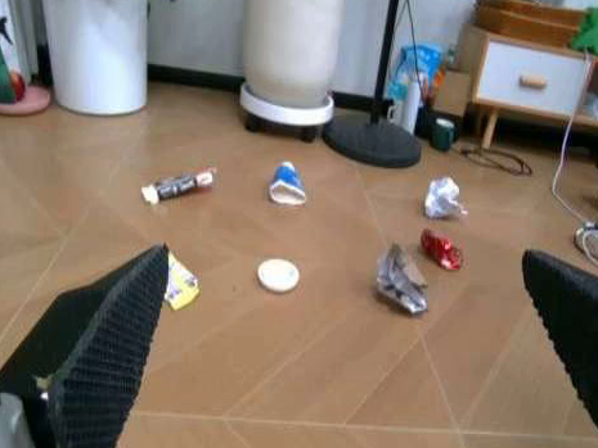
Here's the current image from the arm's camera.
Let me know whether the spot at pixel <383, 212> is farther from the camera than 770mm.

yes

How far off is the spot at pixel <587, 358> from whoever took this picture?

The camera is 97mm from the spot at pixel <587, 358>.

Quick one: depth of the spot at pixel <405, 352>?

Looks like 839mm.

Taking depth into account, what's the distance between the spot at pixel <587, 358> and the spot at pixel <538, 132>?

roughly 2551mm

